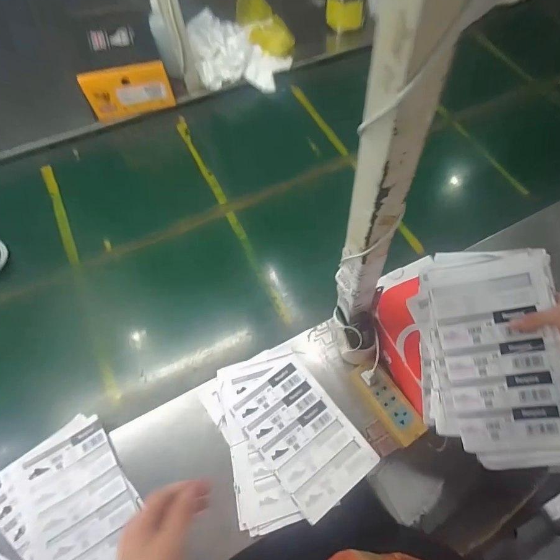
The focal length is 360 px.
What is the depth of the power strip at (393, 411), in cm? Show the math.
Edges: (358, 366), (416, 439)
True size: about 16.3 cm
Apparent size = sqrt((416 - 358)^2 + (439 - 366)^2) = 93 px
Depth = focal length * true size / apparent size = 360 * 16.3 / 93 = 63.1 cm
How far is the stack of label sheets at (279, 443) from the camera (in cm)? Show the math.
Edges: (264, 353), (315, 523)
True size: about 30.1 cm
Apparent size = sqrt((315 - 264)^2 + (523 - 353)^2) = 177 px
Depth = focal length * true size / apparent size = 360 * 30.1 / 177 = 61.2 cm
